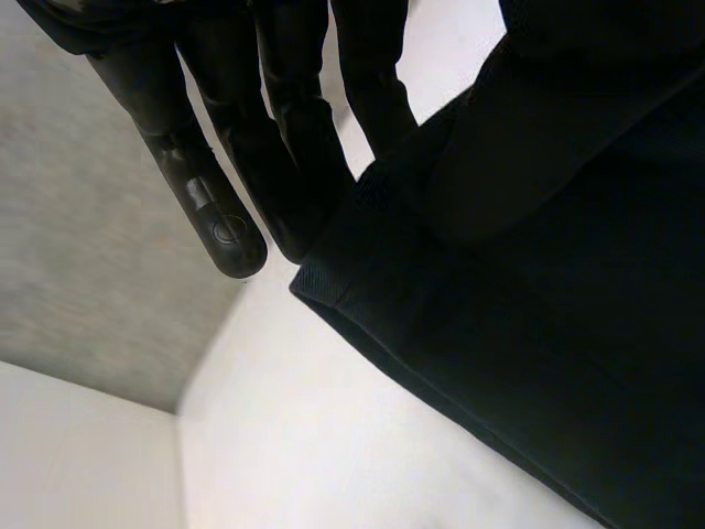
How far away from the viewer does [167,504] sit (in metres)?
0.55

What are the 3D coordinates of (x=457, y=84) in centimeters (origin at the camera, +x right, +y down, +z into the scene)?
(12.2, -21.6, 50.6)

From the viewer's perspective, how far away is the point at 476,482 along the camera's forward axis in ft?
0.83

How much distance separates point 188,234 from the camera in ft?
2.33

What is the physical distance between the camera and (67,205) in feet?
2.08

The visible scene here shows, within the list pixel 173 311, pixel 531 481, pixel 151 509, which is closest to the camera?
pixel 531 481

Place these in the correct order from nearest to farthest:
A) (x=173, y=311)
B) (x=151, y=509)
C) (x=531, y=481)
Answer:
(x=531, y=481) < (x=151, y=509) < (x=173, y=311)

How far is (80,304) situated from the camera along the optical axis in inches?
26.51

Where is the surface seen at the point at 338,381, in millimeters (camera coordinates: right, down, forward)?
(-14, 108, 412)

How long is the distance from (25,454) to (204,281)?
33.2 cm

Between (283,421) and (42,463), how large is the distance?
1.015 ft

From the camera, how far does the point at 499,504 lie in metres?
0.24

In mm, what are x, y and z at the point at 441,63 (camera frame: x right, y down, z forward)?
(115, -270, 566)

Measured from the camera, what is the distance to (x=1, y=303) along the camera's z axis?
0.63 m

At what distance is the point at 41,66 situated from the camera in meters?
0.58

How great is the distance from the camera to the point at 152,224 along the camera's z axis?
26.94 inches

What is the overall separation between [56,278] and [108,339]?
12.5 centimetres

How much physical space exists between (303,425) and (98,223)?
46.7cm

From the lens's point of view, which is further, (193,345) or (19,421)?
(193,345)

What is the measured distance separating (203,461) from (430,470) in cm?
40.6

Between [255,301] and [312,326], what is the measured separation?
0.22 m

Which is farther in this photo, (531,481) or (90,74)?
(90,74)

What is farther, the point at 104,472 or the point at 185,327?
the point at 185,327
